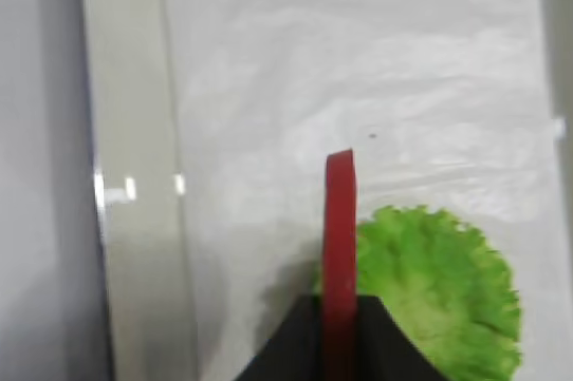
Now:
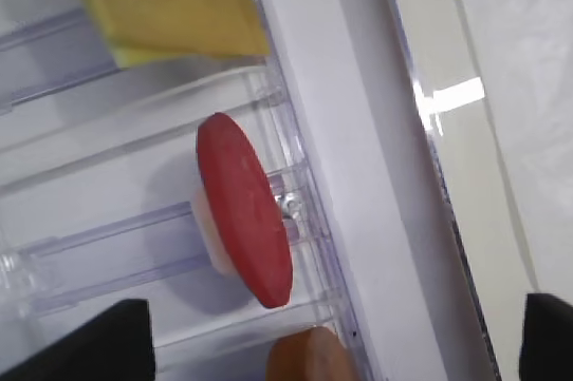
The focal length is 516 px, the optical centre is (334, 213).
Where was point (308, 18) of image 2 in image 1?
out of view
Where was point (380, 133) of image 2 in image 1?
[42, 107]
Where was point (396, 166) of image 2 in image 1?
[56, 147]
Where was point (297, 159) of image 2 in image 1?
out of view
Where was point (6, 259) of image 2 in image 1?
out of view
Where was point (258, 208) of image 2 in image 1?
out of view
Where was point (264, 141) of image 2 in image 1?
out of view
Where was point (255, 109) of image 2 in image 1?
out of view
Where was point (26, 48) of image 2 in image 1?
out of view
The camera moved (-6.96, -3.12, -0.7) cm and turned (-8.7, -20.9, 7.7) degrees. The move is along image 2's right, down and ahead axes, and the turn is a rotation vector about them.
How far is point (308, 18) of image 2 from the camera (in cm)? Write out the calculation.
In image 1: out of view, so can't triangulate
Estimated depth ≈ 25.6 cm
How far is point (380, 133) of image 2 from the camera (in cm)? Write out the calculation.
In image 1: (42, 107)
Lens distortion: small
Corrected for the turn = (42, 107) rotated by (8.7, 20.9, -7.7) degrees = (235, 66)
Disparity in x = 235 - 380 = -145 px
Pixels from centre = 235 - 334 = -99 px
Depth = (focal length · move right - pixels from centre · move ahead) / disparity = (516 · (-6.96) - (-99) · (-0.7)) / (-145) = (-3591.36 - 69.3) / (-145) = -3660.66 / (-145) = 25.2 cm
